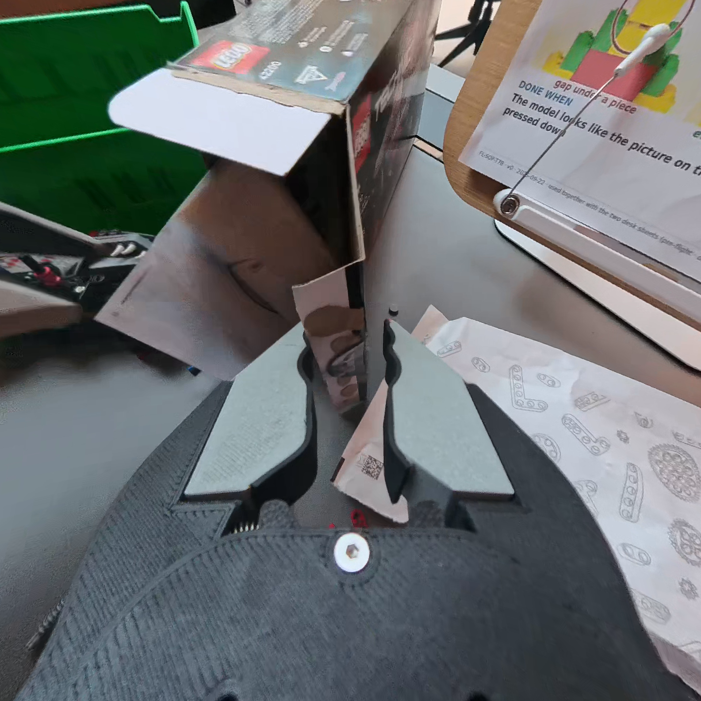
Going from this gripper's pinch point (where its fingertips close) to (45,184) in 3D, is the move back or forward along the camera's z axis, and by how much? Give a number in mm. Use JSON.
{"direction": "forward", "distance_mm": 45}

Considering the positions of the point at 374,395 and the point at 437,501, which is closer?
the point at 437,501

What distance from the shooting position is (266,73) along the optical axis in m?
0.136

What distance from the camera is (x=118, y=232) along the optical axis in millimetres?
210

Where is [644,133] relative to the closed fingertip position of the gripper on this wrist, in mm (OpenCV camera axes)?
(161, -105, 8)

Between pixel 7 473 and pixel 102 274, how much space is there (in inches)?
5.61

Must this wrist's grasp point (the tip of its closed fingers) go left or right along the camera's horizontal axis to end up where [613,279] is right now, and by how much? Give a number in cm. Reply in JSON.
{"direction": "right", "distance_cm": 17.1}

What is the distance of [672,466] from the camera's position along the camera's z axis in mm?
172

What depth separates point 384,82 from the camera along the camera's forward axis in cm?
16.9

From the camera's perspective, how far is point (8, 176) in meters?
0.187

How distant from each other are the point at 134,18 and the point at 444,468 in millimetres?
454

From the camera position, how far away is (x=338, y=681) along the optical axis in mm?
38

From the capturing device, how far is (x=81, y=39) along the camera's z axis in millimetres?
275

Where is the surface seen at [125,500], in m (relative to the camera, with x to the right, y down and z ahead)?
(-0.047, 0.031, 0.061)

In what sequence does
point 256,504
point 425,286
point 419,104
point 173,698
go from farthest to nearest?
point 419,104, point 425,286, point 256,504, point 173,698

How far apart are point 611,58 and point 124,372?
0.364m

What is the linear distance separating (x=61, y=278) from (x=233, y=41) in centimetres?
17.6

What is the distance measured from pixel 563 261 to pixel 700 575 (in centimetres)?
23.0

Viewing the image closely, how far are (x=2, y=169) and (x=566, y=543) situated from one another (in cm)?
32.3

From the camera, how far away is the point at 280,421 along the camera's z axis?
0.080 metres

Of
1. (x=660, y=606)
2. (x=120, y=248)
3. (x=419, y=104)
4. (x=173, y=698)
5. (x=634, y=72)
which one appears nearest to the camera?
(x=173, y=698)

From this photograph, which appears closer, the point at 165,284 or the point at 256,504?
the point at 256,504

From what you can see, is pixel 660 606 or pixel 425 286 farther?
pixel 425 286

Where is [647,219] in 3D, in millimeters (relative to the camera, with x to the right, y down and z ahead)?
(170, -75, 169)

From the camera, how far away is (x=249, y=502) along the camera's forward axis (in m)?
0.062

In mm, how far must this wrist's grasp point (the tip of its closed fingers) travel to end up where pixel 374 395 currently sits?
81

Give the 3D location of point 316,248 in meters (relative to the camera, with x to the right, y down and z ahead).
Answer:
(-0.016, -0.048, 0.139)
